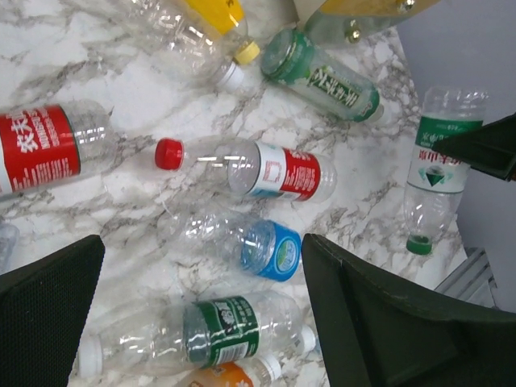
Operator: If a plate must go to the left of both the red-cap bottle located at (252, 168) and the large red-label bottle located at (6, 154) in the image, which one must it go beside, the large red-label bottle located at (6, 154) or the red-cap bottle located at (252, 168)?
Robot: The large red-label bottle.
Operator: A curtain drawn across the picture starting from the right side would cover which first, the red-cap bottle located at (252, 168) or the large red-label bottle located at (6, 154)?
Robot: The red-cap bottle.
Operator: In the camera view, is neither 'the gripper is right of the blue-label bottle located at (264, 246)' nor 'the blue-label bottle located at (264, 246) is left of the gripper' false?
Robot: No.
